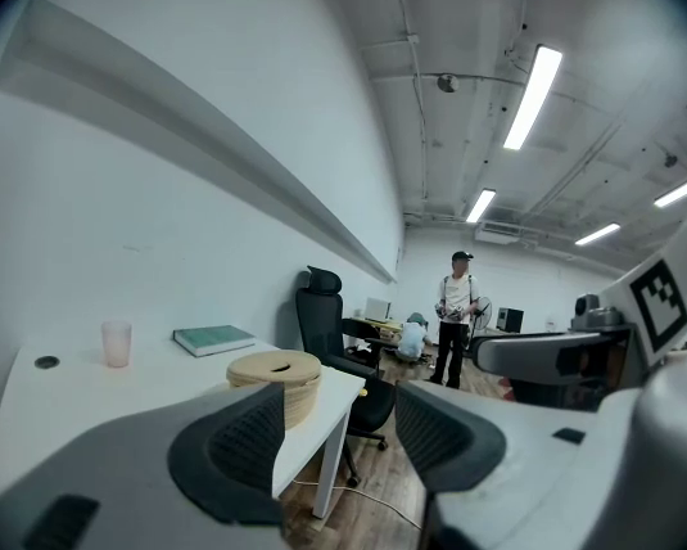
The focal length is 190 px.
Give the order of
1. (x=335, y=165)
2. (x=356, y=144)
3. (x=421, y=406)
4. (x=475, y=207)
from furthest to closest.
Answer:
(x=475, y=207), (x=356, y=144), (x=335, y=165), (x=421, y=406)

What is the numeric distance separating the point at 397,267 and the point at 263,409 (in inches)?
196.98

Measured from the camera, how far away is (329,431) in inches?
12.98

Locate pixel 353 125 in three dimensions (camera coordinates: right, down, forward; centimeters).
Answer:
(8.2, -119.4, 133.0)

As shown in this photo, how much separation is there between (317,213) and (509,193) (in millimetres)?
4388

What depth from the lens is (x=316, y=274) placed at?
1.239m

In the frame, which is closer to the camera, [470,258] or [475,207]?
[470,258]

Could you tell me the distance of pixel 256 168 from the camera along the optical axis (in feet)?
2.525

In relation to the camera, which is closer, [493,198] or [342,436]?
[342,436]

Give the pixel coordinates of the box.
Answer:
(275, 381)

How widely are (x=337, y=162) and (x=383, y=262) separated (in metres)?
2.026

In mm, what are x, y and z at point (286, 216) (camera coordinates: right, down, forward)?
(-319, -333, 1050)

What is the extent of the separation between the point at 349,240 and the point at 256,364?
156.6 centimetres

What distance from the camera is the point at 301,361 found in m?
0.415

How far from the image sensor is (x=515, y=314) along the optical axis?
3.320m

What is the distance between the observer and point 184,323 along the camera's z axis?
567 millimetres

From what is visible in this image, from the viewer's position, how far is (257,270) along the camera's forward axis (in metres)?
0.895

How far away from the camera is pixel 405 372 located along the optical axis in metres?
2.660
